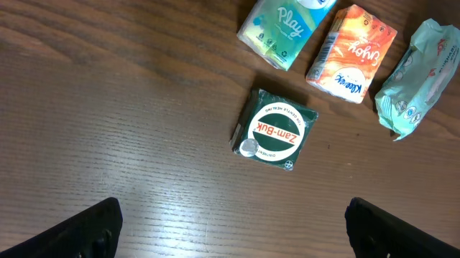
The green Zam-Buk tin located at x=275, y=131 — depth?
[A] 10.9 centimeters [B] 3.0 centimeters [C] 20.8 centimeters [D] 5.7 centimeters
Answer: [C] 20.8 centimeters
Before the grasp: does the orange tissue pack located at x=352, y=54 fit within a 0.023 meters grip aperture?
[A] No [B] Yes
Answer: [A] No
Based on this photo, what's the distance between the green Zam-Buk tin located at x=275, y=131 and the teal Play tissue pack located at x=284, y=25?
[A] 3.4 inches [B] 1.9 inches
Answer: [A] 3.4 inches
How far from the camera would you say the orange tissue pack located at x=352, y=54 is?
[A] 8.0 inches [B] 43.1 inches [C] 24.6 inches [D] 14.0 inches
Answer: [A] 8.0 inches
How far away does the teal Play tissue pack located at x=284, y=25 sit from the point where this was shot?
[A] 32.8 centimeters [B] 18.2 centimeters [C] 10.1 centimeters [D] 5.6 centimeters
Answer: [B] 18.2 centimeters
